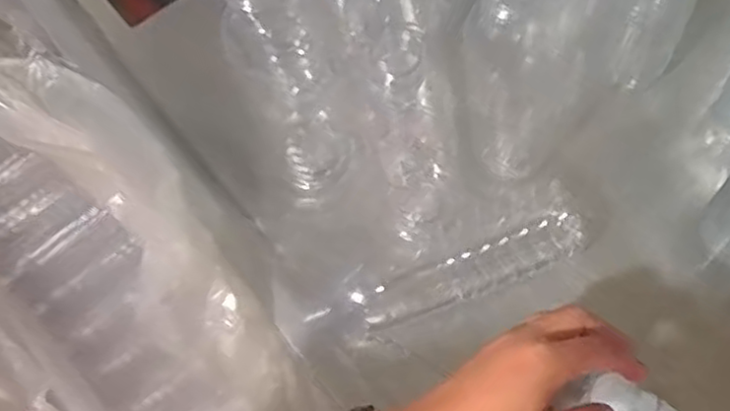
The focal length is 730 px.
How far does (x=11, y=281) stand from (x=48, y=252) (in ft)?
0.194

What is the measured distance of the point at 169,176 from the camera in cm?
53.3

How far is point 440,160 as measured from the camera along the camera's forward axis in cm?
58.0

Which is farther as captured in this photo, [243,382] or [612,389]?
[243,382]

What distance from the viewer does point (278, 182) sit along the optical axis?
604mm

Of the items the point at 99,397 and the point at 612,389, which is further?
the point at 99,397

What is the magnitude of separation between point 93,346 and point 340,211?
50.0cm

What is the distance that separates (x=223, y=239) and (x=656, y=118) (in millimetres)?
374

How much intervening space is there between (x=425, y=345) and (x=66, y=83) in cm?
39.1

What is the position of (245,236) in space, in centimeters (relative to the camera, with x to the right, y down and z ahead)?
(-9.7, 2.8, 62.8)

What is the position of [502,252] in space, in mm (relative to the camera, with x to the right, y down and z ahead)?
(106, 37, 543)

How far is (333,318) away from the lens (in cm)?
53.6

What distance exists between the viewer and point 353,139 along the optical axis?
0.606m

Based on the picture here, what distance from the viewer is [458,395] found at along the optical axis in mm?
373

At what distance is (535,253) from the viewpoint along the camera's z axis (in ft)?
1.772

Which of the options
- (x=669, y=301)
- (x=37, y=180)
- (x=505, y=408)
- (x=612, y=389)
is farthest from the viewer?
(x=37, y=180)

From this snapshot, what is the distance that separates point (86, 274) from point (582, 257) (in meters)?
0.679

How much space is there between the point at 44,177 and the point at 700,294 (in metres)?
0.804

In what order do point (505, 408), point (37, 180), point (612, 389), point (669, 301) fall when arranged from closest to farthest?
point (505, 408) < point (612, 389) < point (669, 301) < point (37, 180)

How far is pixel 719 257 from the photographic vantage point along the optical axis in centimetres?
52.7

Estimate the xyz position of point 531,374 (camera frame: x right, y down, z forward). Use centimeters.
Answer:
(8.7, 8.8, 36.5)

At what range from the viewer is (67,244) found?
0.942 metres
